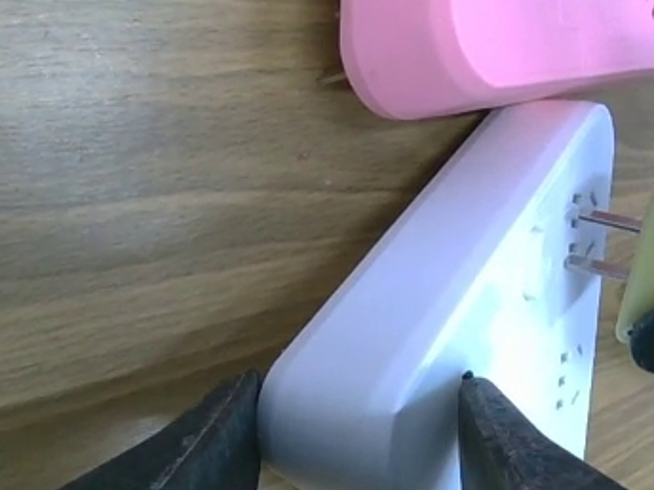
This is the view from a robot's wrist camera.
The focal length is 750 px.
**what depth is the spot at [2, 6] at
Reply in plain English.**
Along the camera's viewing axis, the spot at [2, 6] is 14.3cm out.

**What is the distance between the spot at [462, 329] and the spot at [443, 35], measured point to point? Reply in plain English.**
distance from the spot at [462, 329] to the spot at [443, 35] is roughly 5.7cm

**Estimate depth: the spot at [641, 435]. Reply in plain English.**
The spot at [641, 435] is at a depth of 28.9cm.

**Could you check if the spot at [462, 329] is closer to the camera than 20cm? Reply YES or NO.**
YES

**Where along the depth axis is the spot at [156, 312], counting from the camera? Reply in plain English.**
From the lens, the spot at [156, 312] is about 16.3cm away.

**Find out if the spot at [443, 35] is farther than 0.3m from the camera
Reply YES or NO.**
NO

